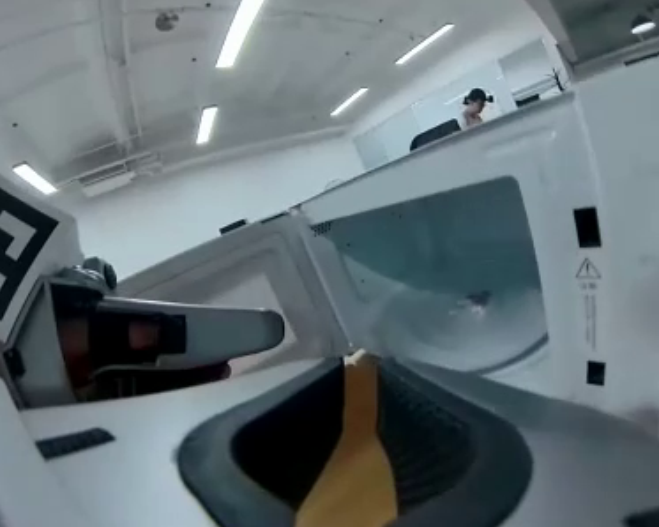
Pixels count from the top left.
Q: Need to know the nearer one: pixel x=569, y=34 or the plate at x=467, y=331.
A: The plate at x=467, y=331
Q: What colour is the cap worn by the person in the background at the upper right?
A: The cap is black.
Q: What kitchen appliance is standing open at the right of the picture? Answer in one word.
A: Microwave
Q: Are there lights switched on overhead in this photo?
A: Yes, several are on.
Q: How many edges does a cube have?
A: Twelve edges
